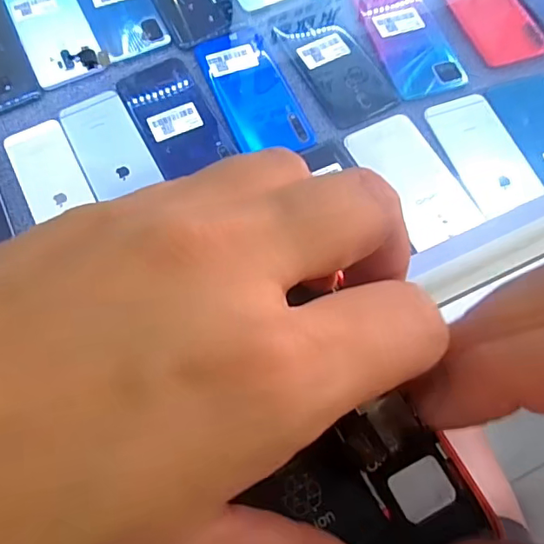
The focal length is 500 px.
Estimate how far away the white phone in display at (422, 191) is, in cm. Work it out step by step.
Edge pixels: (376, 122), (454, 236)
True size ≈ 13.0 cm
Size in pixels = sqrt((454 - 376)^2 + (236 - 122)^2) = 138 px
Distance = focal length * true size / size in pixels = 500 * 13.0 / 138 = 47.1 cm
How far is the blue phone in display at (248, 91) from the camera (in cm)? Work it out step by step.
Edge pixels: (239, 32), (295, 152)
True size ≈ 13.7 cm
Size in pixels = sqrt((295 - 239)^2 + (152 - 32)^2) = 132 px
Distance = focal length * true size / size in pixels = 500 * 13.7 / 132 = 51.9 cm
